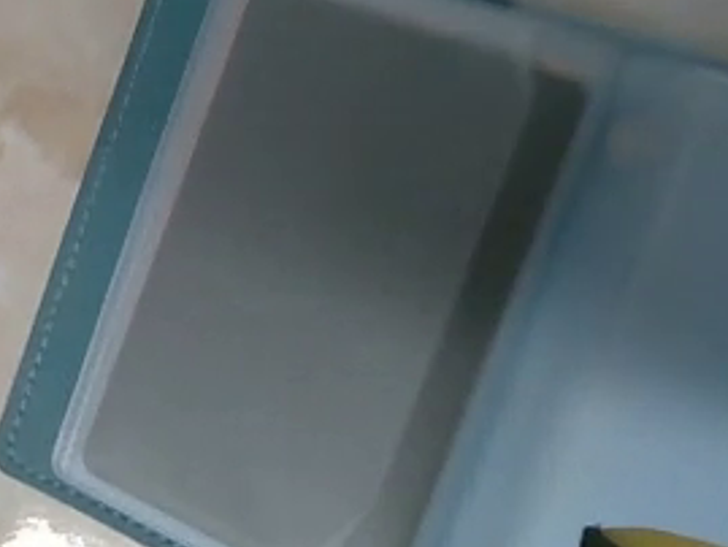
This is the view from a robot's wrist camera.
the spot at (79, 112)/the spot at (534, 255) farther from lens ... spot at (79, 112)
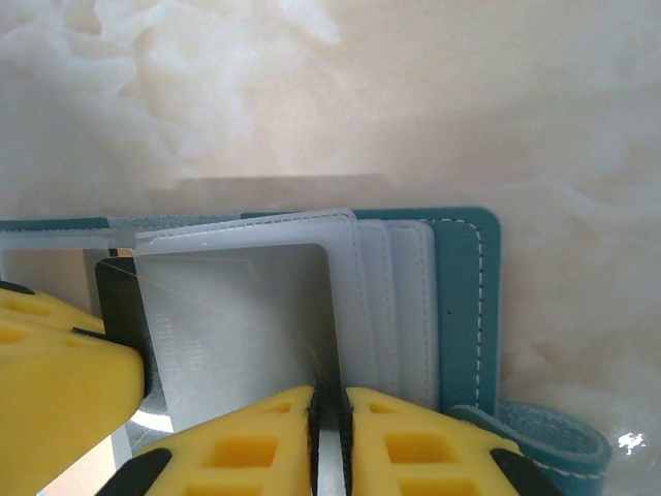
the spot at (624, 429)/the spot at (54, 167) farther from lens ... spot at (54, 167)
